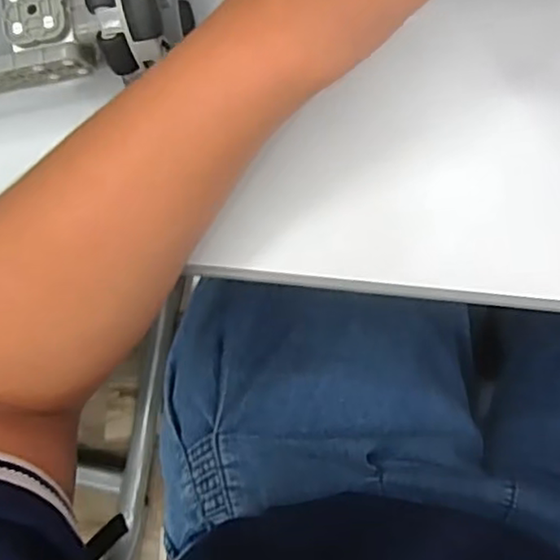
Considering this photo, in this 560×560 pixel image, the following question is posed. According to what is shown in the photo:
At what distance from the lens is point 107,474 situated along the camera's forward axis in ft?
3.096

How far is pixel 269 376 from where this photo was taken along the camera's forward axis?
1.452 ft

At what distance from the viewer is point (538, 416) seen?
1.492 feet

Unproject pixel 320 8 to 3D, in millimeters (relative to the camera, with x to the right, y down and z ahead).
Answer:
(12, -76, 174)

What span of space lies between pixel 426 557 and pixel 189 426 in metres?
0.219

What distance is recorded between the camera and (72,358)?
251 millimetres

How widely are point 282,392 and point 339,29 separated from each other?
0.299m

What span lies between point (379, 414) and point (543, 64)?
25.4 cm

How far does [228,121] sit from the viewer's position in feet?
0.660

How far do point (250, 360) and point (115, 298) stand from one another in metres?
0.217

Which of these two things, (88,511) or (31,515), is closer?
(31,515)

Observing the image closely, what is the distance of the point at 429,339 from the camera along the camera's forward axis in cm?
45.7

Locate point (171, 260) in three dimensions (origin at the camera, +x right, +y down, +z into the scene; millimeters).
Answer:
(-41, -8, 249)

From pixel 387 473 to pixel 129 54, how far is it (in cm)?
30.6

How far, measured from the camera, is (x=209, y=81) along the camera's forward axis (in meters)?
0.198

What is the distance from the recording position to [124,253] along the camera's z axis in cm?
22.6

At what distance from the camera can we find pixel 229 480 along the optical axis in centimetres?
44.9

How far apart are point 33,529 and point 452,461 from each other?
270mm

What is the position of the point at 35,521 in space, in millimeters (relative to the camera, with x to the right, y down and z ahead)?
(-82, 80, 227)
